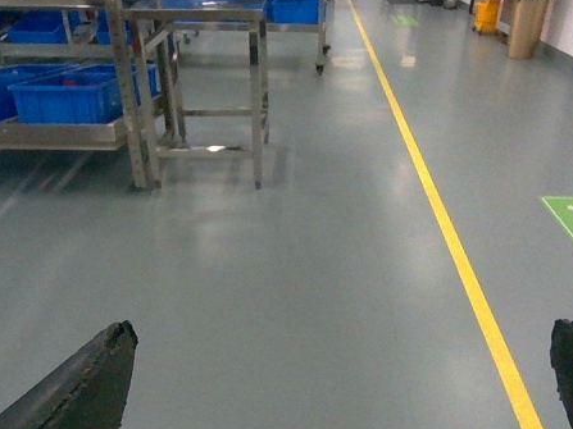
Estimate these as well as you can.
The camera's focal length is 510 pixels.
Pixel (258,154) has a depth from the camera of 230.7 cm.
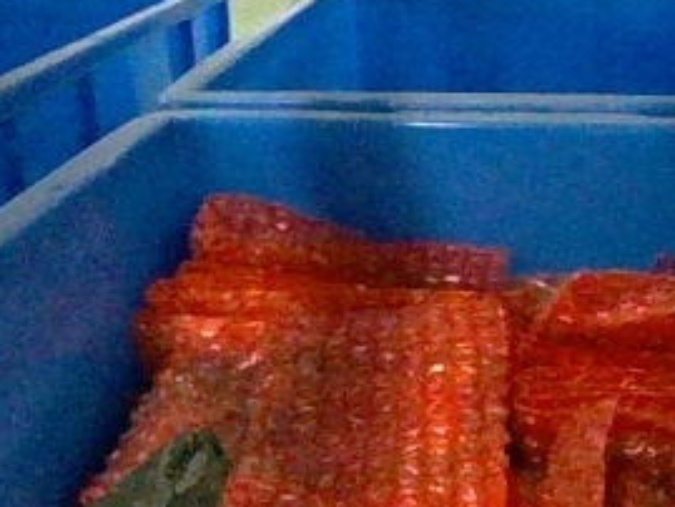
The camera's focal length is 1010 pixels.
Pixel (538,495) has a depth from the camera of 32.7 cm.
